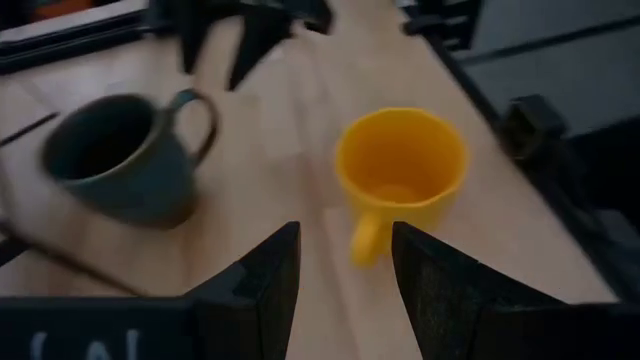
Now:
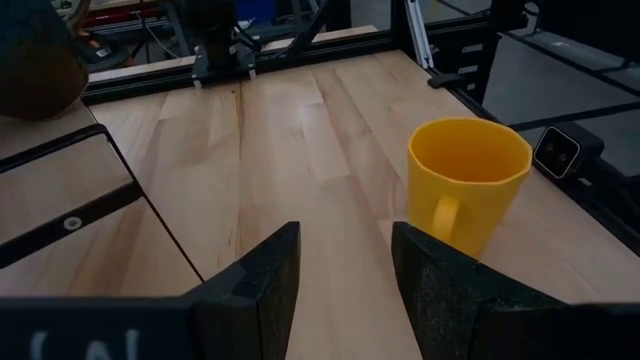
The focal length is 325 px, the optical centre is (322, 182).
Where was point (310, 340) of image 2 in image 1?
hidden
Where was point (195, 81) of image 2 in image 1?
[147, 33]
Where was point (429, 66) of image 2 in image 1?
[409, 4]
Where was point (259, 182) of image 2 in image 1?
[209, 162]
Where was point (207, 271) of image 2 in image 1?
[153, 266]
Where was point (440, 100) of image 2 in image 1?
[412, 52]
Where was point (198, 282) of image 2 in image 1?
[145, 277]
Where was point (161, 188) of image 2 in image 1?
hidden
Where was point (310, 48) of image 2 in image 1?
out of view
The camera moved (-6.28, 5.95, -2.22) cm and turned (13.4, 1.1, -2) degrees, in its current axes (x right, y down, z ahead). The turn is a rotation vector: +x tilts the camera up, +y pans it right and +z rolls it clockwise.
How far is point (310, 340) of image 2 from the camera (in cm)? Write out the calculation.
In image 1: hidden, so can't triangulate
Depth by eye: about 24.1 cm
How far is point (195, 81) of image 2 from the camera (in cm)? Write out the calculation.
In image 1: (147, 33)
Lens distortion: small
With the camera's turn undone = (147, 33) rotated by (-13.4, -1.1, 2) degrees = (156, 111)
Disparity in x = 156 - 195 = -39 px
Pixels from centre = 156 - 322 = -166 px
Depth = (focal length * move right - pixels from centre * move ahead) / disparity = (325 * (-6.28) - (-166) * (-2.22)) / (-39) = (-2041 - 368.52) / (-39) = -2409.52 / (-39) = 61.8 cm
